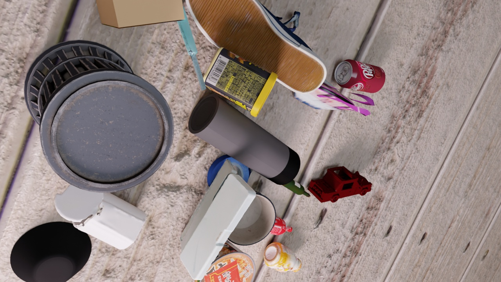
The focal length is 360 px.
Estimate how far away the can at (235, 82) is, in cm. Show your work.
Edge pixels: (209, 66), (267, 97)
Actual size across the line of sight ≈ 11.4 cm
Size in the image = √((267 − 209)² + (97 − 66)²) = 66 px
Distance from the camera = focal length × actual size ÷ size in the image = 360 × 11.4 ÷ 66 = 62.2 cm
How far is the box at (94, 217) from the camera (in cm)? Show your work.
Edge pixels: (57, 194), (138, 234)
Actual size across the line of sight ≈ 15.1 cm
Size in the image = √((138 − 57)² + (234 − 194)²) = 90 px
Distance from the camera = focal length × actual size ÷ size in the image = 360 × 15.1 ÷ 90 = 60.4 cm
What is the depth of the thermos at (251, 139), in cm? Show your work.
Edge pixels: (194, 107), (297, 172)
Actual size across the line of sight ≈ 24.2 cm
Size in the image = √((297 − 194)² + (172 − 107)²) = 122 px
Distance from the camera = focal length × actual size ÷ size in the image = 360 × 24.2 ÷ 122 = 71.4 cm
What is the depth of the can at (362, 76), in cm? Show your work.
Edge pixels: (334, 70), (385, 81)
Actual size across the line of sight ≈ 11.9 cm
Size in the image = √((385 − 334)² + (81 − 70)²) = 52 px
Distance from the camera = focal length × actual size ÷ size in the image = 360 × 11.9 ÷ 52 = 82.4 cm
